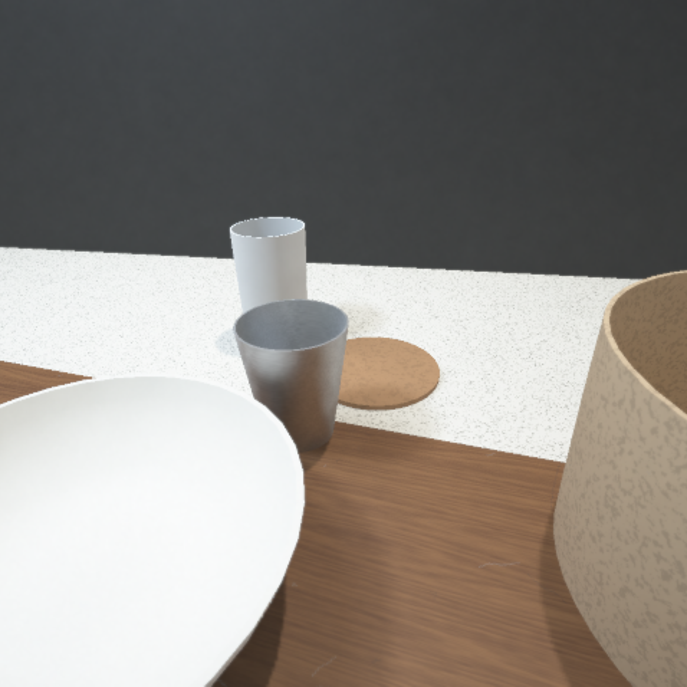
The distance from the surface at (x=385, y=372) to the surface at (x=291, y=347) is 8.6 centimeters.
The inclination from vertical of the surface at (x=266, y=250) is 1 deg.
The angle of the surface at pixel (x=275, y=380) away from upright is 8 deg.
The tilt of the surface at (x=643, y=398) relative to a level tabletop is 90 deg.
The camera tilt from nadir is 61 deg.
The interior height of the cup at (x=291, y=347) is 7.3 centimeters.
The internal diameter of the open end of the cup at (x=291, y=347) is 6.3 centimeters.
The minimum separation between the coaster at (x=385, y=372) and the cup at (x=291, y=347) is 1.5 centimeters.
